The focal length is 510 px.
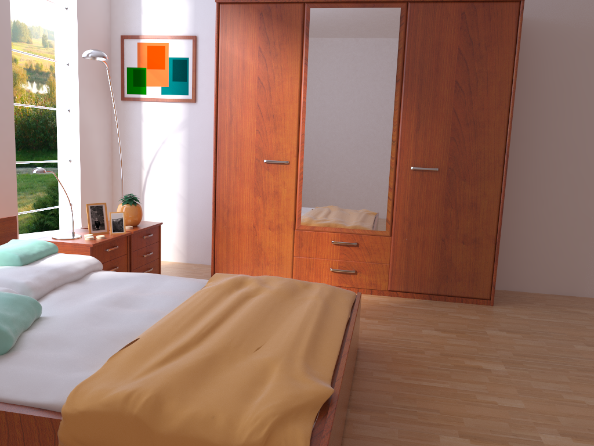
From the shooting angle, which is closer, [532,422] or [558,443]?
[558,443]

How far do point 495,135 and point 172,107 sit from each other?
2.49 meters

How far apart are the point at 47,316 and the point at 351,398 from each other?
1272 mm

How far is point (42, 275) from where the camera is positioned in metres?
2.36

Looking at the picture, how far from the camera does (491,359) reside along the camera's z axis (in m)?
2.59

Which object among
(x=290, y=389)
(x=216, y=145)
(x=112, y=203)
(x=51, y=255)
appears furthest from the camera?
(x=112, y=203)

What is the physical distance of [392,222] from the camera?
356 cm

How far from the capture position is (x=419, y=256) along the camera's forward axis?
3548 millimetres

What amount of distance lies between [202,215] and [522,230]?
2.51m

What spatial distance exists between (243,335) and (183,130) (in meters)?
2.72

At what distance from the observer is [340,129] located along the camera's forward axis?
3.52m

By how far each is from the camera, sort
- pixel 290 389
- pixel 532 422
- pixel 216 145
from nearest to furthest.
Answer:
pixel 290 389, pixel 532 422, pixel 216 145

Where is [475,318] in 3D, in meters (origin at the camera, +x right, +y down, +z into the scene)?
(1.12, 0.60, 3.22)

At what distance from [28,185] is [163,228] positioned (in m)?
2.13

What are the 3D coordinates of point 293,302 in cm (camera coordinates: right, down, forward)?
(-2, 36, 231)

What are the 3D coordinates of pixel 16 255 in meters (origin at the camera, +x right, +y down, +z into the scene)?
(-1.34, 0.15, 2.46)

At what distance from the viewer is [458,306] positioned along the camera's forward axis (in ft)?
11.4

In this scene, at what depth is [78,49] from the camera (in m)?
3.80

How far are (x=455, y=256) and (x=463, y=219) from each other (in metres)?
0.26

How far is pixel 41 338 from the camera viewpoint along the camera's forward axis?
5.84 ft

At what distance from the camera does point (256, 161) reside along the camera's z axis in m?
3.66

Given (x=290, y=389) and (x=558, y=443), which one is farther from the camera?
(x=558, y=443)

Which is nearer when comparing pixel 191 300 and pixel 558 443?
pixel 558 443
